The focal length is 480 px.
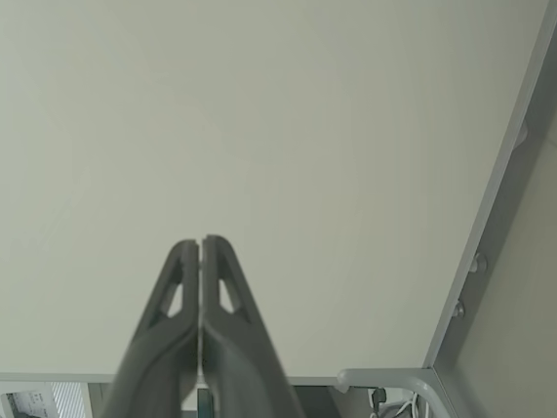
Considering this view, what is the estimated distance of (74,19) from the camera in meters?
0.582

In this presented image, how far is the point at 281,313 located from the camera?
2.866 feet

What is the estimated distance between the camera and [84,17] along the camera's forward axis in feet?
1.915

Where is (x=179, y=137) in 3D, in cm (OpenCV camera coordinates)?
(-14.5, -10.5, 68.4)

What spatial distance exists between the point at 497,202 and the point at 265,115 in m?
0.476

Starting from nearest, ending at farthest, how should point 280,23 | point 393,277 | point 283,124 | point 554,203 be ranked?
1. point 280,23
2. point 283,124
3. point 554,203
4. point 393,277

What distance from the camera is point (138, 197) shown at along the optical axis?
28.32 inches

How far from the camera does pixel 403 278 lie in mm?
875

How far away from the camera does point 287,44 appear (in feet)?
2.128

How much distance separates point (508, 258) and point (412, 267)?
0.163m

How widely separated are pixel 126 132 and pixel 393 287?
533 millimetres

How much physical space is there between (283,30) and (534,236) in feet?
1.684

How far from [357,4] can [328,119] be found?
6.11 inches

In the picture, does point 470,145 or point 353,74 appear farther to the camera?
point 470,145

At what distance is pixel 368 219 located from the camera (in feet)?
2.637

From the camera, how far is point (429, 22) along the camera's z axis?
0.666 meters

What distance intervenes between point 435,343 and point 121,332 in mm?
595

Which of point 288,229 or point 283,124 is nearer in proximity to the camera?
point 283,124

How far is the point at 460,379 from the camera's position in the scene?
1.016m

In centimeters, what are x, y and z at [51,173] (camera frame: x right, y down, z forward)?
(-34.1, -5.4, 67.4)

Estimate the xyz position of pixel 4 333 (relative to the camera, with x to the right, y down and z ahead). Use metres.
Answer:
(-0.500, 0.230, 0.805)

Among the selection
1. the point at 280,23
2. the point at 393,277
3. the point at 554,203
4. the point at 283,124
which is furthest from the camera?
the point at 393,277
